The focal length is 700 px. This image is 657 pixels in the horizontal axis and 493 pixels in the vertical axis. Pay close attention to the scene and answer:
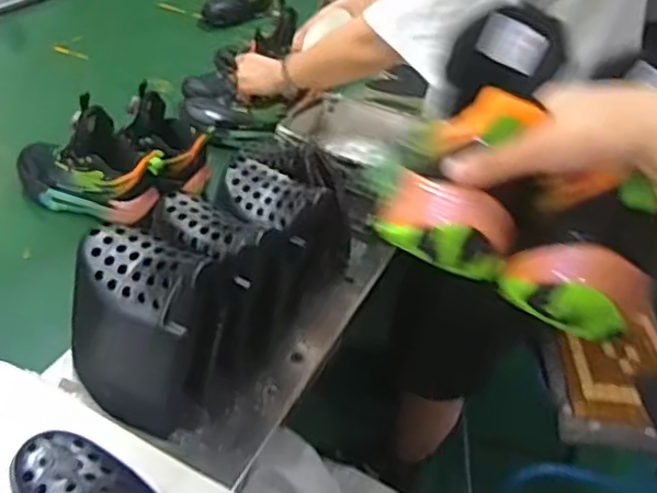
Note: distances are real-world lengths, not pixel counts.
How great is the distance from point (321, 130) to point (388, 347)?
41.9cm

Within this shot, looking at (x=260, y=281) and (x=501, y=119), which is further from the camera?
(x=260, y=281)

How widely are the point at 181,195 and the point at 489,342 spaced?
71.5cm

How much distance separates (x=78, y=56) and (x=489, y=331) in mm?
938

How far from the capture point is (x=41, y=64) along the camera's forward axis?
131.6cm

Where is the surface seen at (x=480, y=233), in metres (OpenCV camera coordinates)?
(0.090, -0.009, 0.441)

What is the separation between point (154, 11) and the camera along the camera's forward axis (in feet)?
4.98

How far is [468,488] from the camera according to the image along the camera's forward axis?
1.37 metres

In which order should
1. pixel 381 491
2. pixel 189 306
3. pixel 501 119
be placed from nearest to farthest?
pixel 501 119 < pixel 189 306 < pixel 381 491

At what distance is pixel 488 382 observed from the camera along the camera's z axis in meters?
1.29

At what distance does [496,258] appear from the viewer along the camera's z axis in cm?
44.9

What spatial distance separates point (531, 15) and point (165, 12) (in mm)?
1213

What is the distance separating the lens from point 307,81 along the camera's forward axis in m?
1.00

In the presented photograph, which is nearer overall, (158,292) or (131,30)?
(158,292)

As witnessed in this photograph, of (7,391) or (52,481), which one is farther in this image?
(7,391)

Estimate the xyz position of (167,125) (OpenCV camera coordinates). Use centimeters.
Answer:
(-23.5, -17.6, 100.0)

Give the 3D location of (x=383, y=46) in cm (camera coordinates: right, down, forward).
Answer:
(6.8, -25.5, 90.4)

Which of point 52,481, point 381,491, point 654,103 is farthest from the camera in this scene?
point 381,491

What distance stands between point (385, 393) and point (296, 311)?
22.32 inches

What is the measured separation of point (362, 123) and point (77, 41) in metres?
0.69

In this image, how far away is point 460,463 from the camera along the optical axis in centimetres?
142.0

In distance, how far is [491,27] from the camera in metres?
0.50

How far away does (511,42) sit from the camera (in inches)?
19.52
